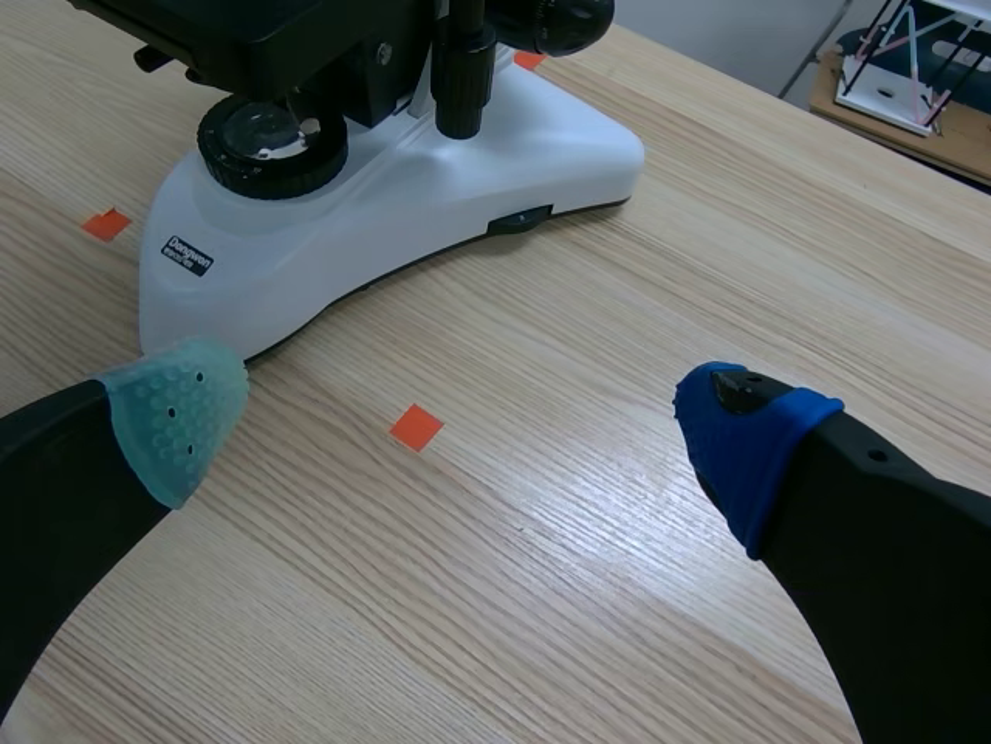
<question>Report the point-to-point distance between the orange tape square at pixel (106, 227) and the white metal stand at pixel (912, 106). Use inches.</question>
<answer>50.0 in</answer>
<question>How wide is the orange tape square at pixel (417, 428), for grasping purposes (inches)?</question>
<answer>0.7 in</answer>
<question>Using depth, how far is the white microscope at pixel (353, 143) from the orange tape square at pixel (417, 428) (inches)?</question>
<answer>5.5 in</answer>
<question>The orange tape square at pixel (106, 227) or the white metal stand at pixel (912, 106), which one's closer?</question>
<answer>the orange tape square</answer>
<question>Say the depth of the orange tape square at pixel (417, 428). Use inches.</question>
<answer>11.9 in</answer>
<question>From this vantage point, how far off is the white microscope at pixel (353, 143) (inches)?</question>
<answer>11.3 in</answer>
